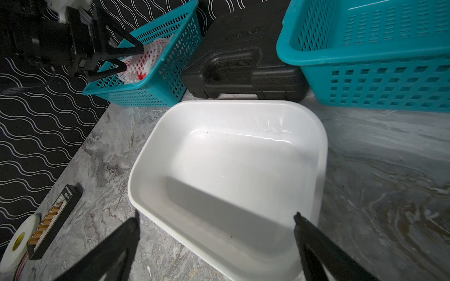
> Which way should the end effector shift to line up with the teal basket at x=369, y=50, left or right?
right
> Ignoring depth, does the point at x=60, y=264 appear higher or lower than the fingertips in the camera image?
lower
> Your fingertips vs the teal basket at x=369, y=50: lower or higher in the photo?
lower
